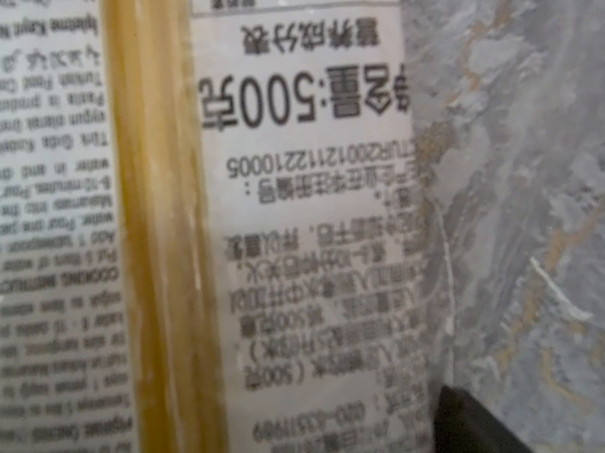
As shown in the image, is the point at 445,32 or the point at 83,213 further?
the point at 445,32

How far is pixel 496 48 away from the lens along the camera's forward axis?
0.327ft

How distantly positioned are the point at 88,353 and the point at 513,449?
0.07 metres

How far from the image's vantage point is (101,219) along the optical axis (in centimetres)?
6.1

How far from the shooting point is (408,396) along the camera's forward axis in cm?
8.2

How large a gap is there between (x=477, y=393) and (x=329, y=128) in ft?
0.23

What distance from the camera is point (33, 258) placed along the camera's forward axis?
0.06 meters

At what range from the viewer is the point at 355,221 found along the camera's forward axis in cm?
7.2

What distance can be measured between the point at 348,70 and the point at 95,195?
1.62 inches

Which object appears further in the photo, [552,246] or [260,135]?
[552,246]

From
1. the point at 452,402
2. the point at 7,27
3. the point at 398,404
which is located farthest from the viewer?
the point at 452,402

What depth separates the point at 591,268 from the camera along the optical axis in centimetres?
11.0

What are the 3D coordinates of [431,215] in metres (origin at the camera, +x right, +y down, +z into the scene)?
(0.026, -0.003, 0.103)

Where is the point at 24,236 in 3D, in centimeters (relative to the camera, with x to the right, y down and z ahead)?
(-3.9, 0.1, 6.0)

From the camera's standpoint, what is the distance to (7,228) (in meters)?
0.06

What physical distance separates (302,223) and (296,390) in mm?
23

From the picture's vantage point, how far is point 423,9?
96mm

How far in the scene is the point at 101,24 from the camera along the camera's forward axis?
5.8 cm

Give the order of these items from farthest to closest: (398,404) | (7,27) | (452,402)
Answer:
(452,402) → (398,404) → (7,27)

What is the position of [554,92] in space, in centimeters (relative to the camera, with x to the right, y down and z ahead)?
(5.1, -2.7, 10.3)

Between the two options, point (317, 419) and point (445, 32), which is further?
point (445, 32)

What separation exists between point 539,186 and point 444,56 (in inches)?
1.28

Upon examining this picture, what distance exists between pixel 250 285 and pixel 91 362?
0.03 meters
